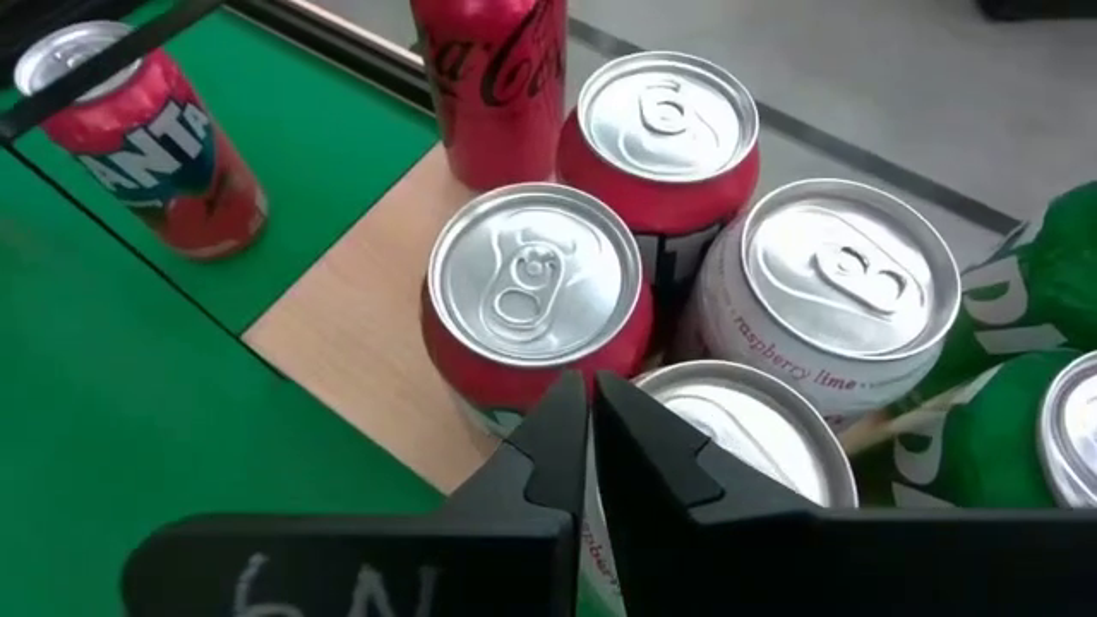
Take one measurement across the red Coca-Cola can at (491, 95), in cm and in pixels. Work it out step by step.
Physical size: about 5.8 cm
Edges: (434, 95), (563, 95)
Size in the image = 563 - 434 = 129 px
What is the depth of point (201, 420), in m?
0.293
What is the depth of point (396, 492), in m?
0.276
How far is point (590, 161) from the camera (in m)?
0.160
